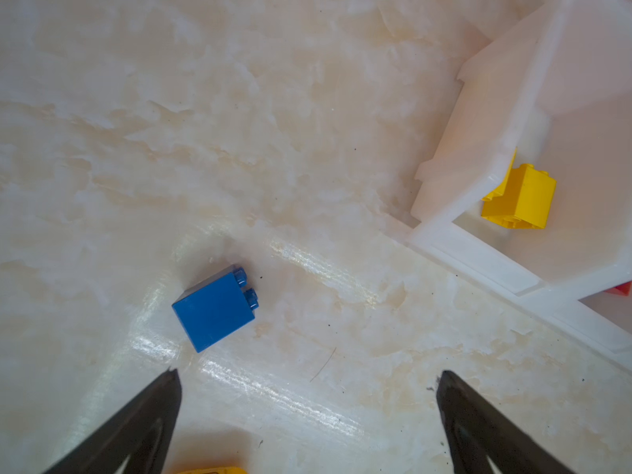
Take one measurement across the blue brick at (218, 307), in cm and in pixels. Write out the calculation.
Actual size: about 3.4 cm
Edge pixels: (203, 280), (232, 332)
Size in the image = sqrt((232 - 203)^2 + (332 - 280)^2) = 60 px
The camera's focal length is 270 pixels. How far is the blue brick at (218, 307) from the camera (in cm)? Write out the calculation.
Distance = focal length * actual size / size in the image = 270 * 3.4 / 60 = 15.3 cm
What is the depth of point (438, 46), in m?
0.225
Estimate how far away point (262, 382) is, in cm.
19.9
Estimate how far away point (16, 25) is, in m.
0.160
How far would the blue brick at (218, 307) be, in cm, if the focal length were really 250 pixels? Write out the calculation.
Distance = focal length * actual size / size in the image = 250 * 3.4 / 60 = 14.2 cm
